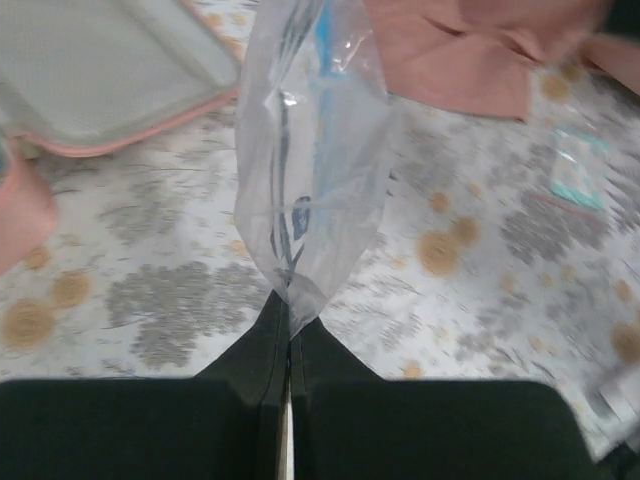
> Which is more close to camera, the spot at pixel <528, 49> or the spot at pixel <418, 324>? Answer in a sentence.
The spot at pixel <418, 324> is in front.
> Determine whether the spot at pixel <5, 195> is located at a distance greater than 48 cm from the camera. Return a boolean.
false
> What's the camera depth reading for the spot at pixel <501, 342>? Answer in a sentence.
I'd estimate 41.8 cm.
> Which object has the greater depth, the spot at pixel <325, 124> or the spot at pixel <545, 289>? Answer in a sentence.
The spot at pixel <545, 289> sits farther back.
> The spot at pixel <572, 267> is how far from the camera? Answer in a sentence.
I'd say 46.4 cm.
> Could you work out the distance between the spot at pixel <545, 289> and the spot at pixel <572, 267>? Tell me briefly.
Around 4.5 cm, point to point.
